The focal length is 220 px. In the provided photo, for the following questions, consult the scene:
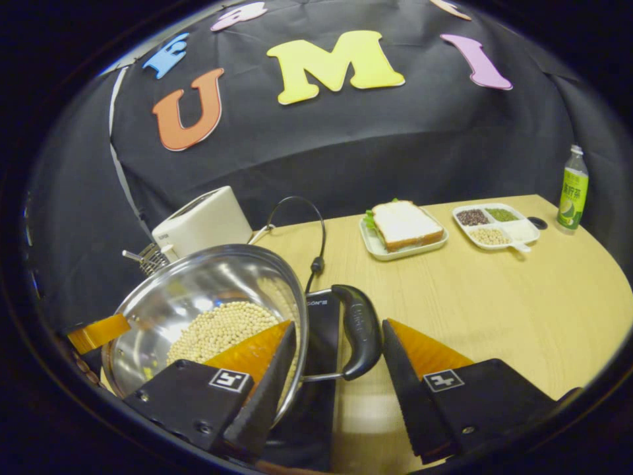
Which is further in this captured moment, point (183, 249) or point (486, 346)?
point (183, 249)

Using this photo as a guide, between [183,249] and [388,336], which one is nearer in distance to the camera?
[388,336]

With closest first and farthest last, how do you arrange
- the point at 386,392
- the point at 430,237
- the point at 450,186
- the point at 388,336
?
the point at 388,336 → the point at 386,392 → the point at 430,237 → the point at 450,186

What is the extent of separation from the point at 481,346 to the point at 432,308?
0.088 meters

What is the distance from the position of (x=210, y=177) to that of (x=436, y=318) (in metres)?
0.685

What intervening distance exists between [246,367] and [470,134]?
721 mm

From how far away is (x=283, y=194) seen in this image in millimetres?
605

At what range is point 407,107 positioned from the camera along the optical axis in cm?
43.5

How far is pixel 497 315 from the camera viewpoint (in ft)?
0.563

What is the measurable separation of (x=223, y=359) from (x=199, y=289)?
184 mm

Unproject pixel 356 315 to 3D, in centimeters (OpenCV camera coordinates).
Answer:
(2.3, 5.2, 11.7)

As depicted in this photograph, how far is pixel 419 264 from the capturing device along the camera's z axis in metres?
0.302

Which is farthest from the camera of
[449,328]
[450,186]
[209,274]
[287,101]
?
[450,186]

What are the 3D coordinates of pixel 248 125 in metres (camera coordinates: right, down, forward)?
(-0.204, -0.365, 0.510)

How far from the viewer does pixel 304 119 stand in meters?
0.495

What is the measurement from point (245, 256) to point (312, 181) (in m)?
0.418

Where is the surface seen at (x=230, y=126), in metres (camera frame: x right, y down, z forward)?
(-0.262, -0.370, 0.510)

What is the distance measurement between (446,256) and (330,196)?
385 mm

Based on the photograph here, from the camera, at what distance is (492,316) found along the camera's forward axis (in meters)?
0.174

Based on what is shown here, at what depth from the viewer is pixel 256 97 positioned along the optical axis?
46.9 centimetres

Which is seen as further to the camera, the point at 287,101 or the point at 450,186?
the point at 450,186

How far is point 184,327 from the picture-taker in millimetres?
215

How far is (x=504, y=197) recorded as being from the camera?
0.377 m
